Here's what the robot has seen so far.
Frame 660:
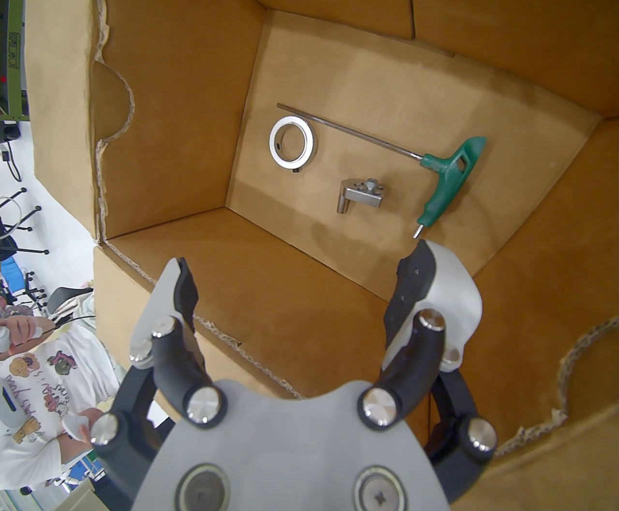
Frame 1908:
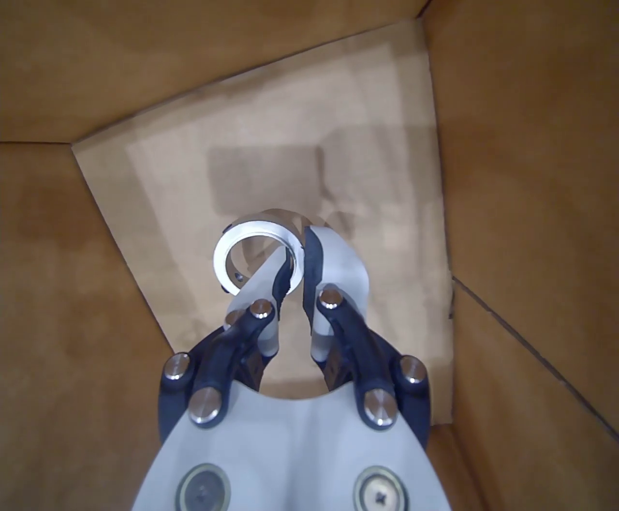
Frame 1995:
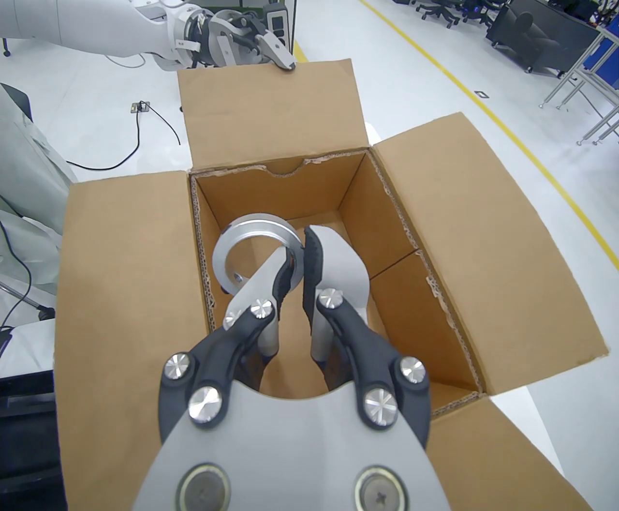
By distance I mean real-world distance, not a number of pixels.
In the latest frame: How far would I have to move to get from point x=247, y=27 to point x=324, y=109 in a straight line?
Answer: My estimate is 13.6 cm.
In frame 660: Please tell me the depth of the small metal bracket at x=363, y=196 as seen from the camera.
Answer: 20.6 cm from the camera.
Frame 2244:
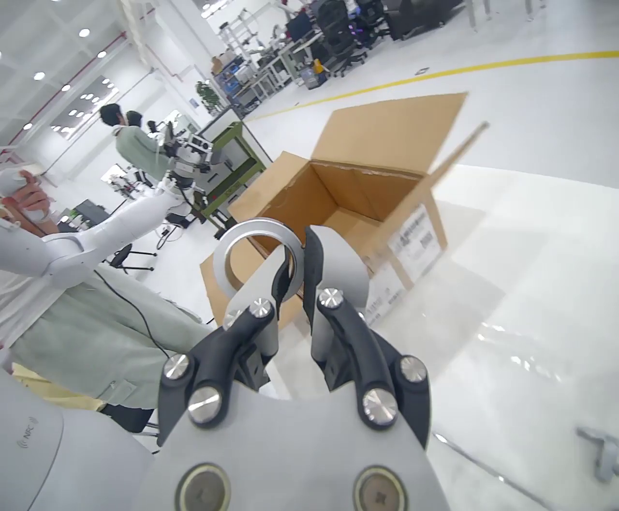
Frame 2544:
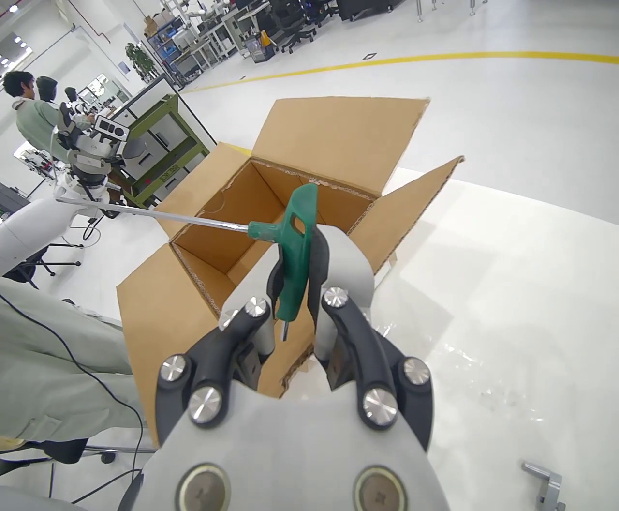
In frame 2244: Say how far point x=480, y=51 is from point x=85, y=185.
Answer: It comes to 691.4 cm.
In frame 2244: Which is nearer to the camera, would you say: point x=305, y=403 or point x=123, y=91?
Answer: Point x=305, y=403, it seems.
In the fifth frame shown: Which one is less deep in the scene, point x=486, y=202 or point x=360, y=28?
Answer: Looks like point x=486, y=202.
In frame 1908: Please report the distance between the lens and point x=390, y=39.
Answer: Around 10.6 cm.
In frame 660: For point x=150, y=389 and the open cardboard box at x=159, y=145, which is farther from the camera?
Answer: The open cardboard box at x=159, y=145 is further.
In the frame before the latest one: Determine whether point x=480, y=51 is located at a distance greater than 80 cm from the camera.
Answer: Yes
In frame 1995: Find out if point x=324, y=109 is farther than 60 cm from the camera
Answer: No
